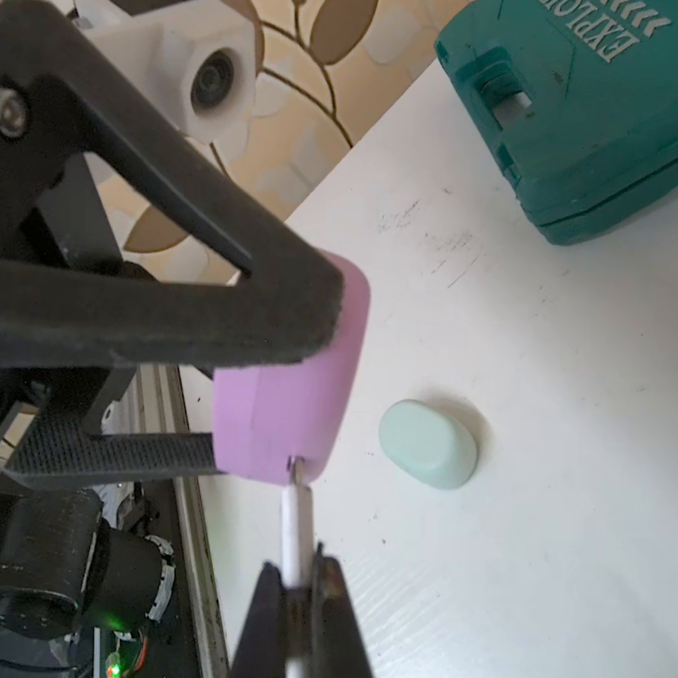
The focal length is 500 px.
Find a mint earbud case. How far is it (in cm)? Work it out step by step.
Pixel: (428, 442)
Edges: (411, 475), (444, 414)
Apparent span = √((444 − 411)² + (475 − 414)²) = 69 px
Actual span ≈ 3.8 cm
Distance = focal length × actual span ÷ apparent span = 500 × 3.8 ÷ 69 = 27.5 cm
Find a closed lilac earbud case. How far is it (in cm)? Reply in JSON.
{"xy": [283, 405], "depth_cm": 9.5}
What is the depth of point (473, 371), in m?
0.31
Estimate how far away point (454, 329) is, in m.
0.34
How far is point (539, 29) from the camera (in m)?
0.34
